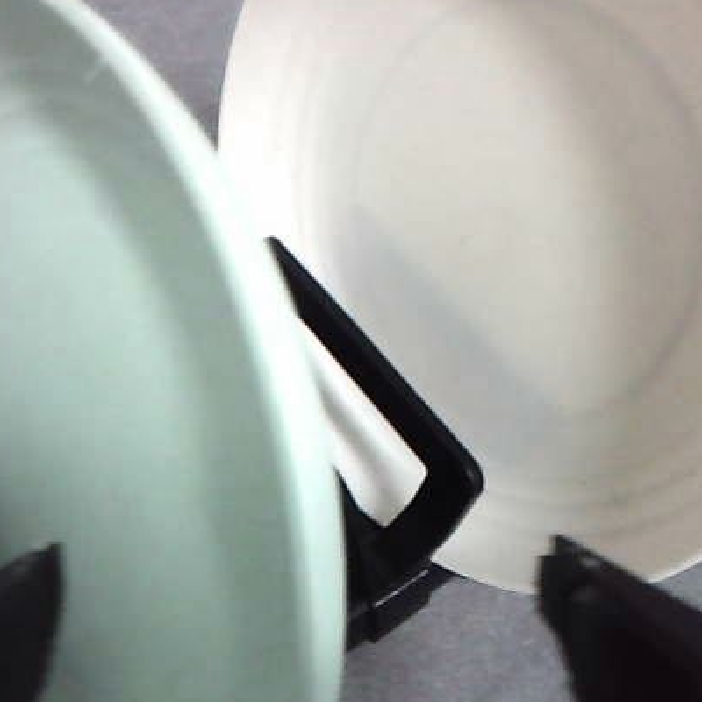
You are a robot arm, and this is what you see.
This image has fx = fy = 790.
to get centred horizontally in the frame, the green plate seen at [46, 404] needs to go right.
The gripper is, relative to the white plate seen at [553, 281] in this image, on the left.
The answer for where the white plate seen at [553, 281] is vertically in the image relative to the green plate seen at [46, 404] is up.
